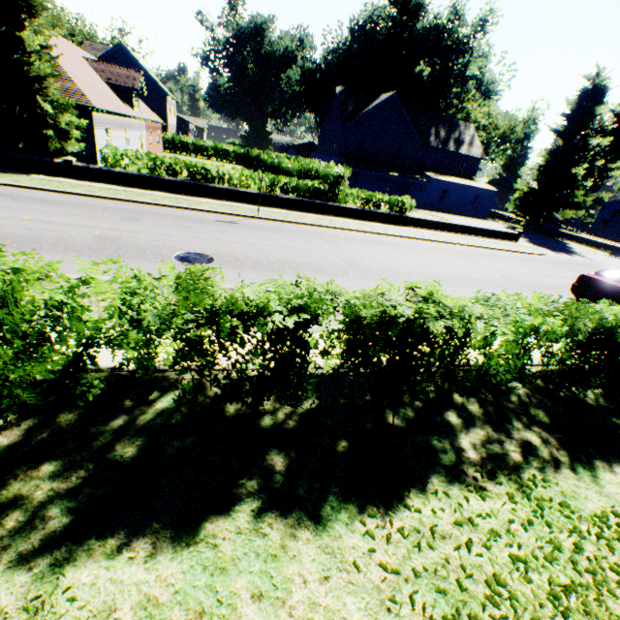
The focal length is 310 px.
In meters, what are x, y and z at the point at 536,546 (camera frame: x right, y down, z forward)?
(2.50, 2.61, 3.42)

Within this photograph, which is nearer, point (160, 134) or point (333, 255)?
point (333, 255)

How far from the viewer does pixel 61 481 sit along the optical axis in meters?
3.13

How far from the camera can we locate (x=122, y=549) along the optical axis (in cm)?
273

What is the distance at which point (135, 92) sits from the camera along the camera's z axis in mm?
27531

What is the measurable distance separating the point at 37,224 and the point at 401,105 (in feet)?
128

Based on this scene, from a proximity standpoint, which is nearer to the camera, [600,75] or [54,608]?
[54,608]

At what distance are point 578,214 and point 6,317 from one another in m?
66.5

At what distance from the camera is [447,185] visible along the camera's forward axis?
37312mm

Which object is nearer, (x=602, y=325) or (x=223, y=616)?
(x=223, y=616)

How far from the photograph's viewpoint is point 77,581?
250cm

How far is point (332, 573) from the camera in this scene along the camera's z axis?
286 centimetres

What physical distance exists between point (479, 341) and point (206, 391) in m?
4.26

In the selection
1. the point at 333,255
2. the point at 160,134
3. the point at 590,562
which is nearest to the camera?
the point at 590,562

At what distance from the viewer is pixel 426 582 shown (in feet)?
9.61

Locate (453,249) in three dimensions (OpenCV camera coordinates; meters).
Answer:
(8.32, -3.50, 17.92)

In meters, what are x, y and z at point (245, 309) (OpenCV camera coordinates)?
(-0.71, -0.01, 3.42)

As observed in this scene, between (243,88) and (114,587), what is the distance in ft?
282

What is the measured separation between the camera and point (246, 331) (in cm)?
371

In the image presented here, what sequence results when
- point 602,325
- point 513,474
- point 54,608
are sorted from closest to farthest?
point 54,608 → point 513,474 → point 602,325

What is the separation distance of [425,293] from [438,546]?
3326 mm

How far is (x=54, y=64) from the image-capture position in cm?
1571

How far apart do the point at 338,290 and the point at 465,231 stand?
2253 centimetres
